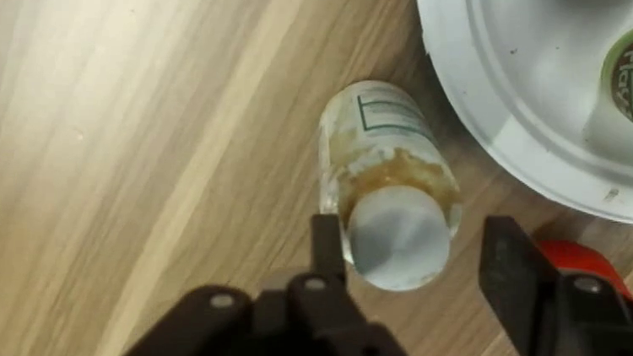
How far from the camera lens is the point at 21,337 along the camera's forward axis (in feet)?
0.98

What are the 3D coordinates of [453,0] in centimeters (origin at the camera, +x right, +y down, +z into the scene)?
(4.6, -6.0, 21.0)

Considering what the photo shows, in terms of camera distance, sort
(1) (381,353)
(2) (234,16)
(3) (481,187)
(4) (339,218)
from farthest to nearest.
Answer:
(3) (481,187)
(2) (234,16)
(4) (339,218)
(1) (381,353)

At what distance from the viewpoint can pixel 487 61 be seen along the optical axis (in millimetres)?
223

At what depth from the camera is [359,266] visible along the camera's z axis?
16.5 centimetres

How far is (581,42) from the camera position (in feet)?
0.77

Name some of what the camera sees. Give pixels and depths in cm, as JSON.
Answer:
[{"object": "white plate", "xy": [518, 15], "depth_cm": 22.9}]

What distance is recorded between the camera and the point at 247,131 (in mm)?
251

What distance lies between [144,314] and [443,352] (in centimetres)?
14.3

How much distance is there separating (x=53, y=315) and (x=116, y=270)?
4.3cm

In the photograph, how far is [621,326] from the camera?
0.347 feet

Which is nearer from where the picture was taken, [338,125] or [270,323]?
[270,323]

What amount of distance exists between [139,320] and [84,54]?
127 mm

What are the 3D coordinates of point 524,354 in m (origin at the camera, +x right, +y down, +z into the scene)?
(0.047, 0.040, 0.142)

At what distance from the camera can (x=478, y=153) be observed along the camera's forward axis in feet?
0.83

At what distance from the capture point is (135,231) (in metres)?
0.27

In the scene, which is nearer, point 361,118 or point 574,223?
point 361,118

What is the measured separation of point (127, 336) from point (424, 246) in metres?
0.19
